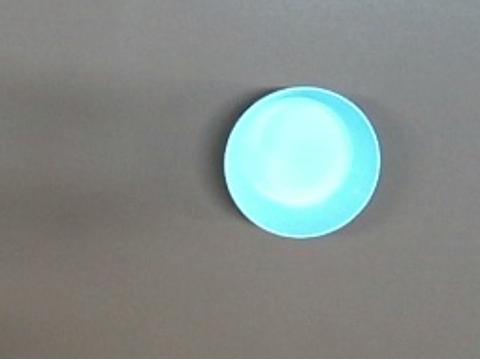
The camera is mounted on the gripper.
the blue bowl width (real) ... 12.1cm
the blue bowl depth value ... 58.9cm
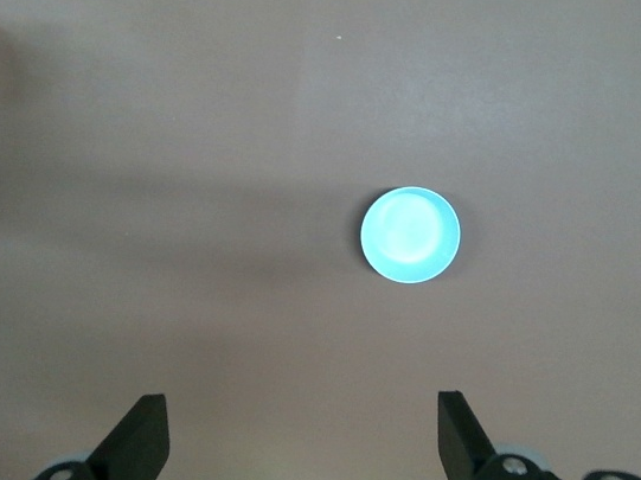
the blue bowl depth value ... 58.3cm
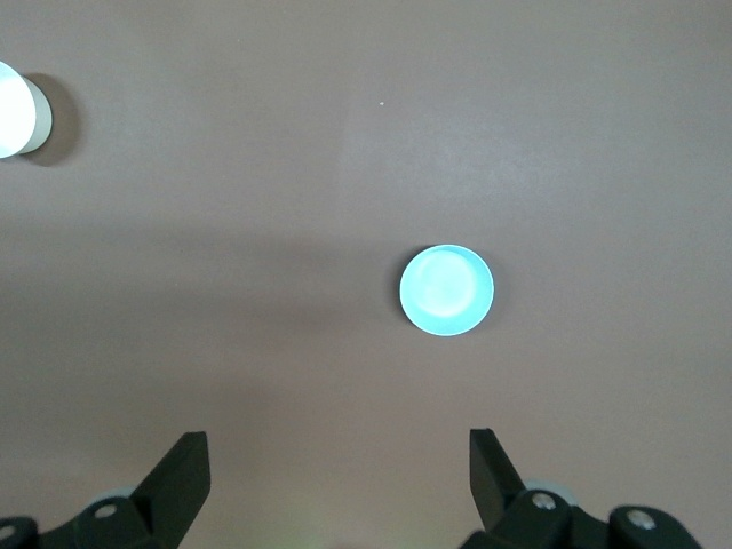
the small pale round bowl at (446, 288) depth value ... 59.5cm
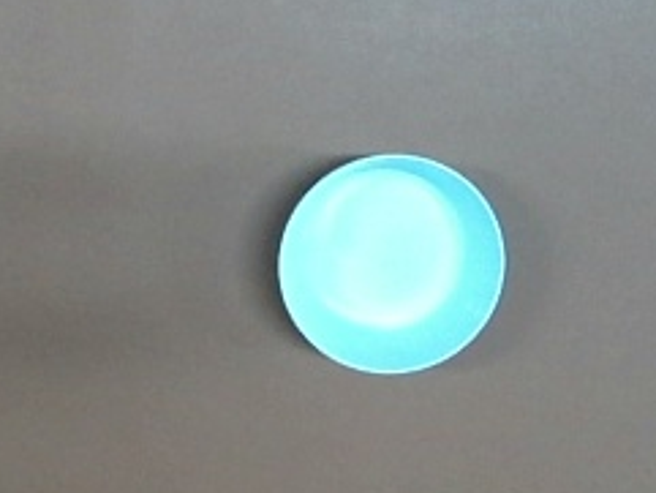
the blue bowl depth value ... 58.8cm
